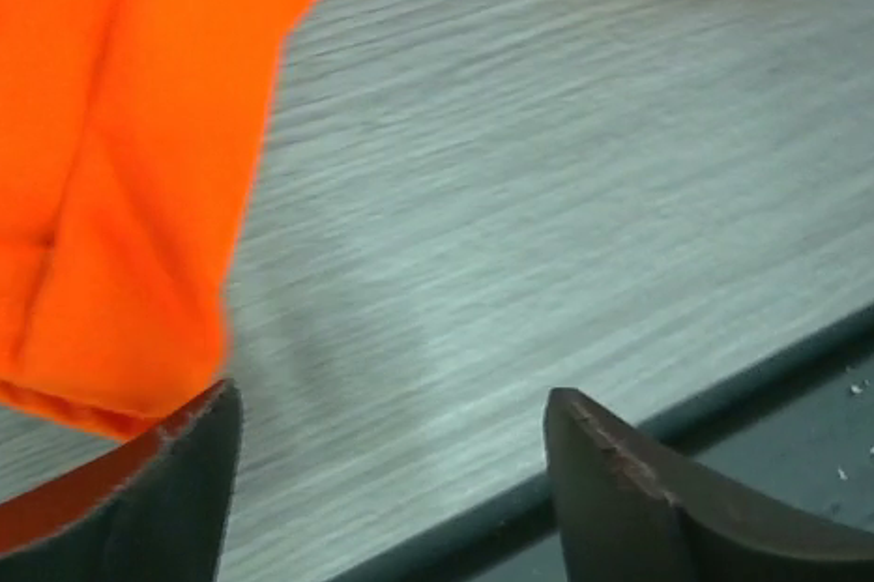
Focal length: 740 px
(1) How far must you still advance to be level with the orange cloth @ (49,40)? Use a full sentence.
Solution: Along the gripper's pointing direction, the orange cloth @ (49,40) lies ahead of the fingertips by 7.9 centimetres.
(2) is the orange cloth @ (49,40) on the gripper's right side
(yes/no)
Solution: no
